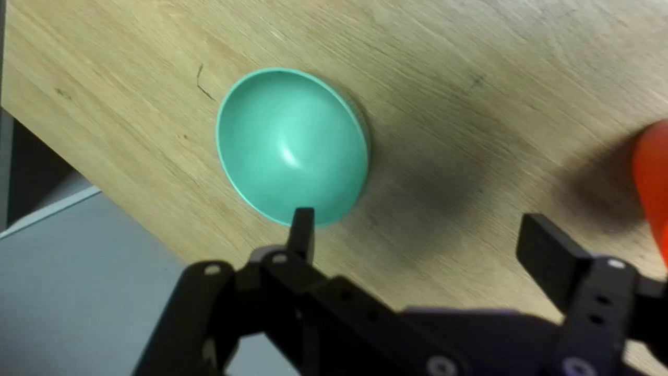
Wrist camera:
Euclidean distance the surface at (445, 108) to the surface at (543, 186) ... 11 cm.
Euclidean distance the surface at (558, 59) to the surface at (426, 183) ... 14 cm.
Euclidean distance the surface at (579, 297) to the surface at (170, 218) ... 52 cm.
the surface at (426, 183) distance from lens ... 36 cm.
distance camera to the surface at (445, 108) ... 33 cm.
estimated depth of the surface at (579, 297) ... 9 cm.
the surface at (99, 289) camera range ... 84 cm.
